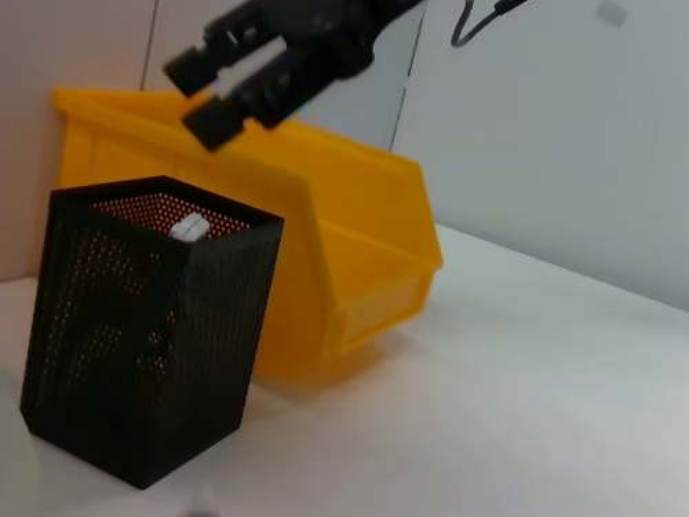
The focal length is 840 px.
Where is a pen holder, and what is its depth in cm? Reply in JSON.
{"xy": [148, 317], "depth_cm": 34.2}
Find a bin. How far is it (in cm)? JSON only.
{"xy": [360, 254], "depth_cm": 57.0}
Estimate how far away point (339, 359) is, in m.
0.526
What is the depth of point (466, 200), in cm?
94.1
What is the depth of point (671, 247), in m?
0.878
